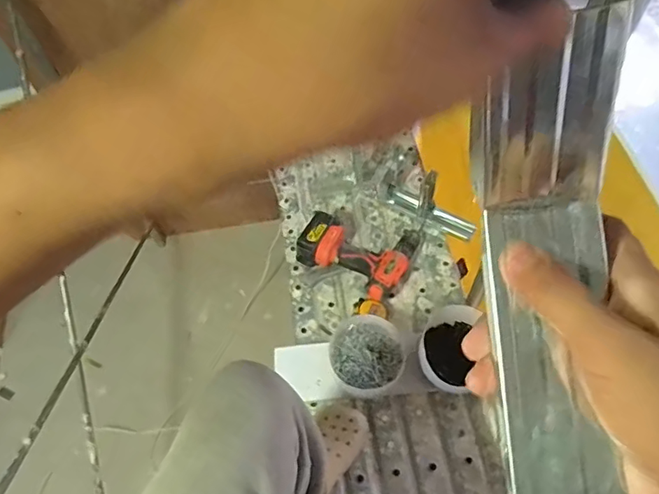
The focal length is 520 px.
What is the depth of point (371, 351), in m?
0.994
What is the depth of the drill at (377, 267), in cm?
115.8
